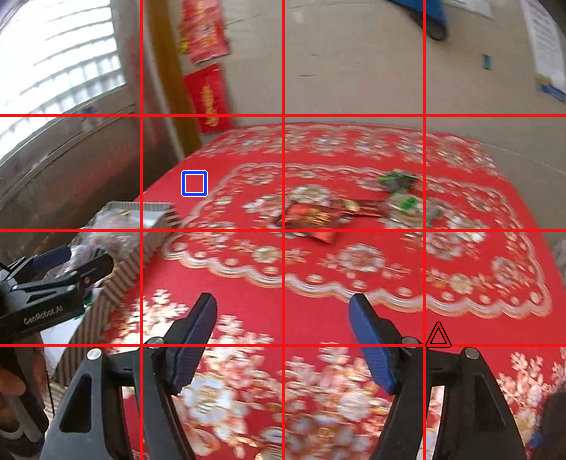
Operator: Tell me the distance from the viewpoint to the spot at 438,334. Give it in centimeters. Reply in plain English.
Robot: 16.4 cm.
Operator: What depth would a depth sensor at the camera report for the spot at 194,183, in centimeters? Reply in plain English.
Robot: It's about 45.9 cm away.
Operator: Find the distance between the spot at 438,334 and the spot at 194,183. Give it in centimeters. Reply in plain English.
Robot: ~48.6 cm
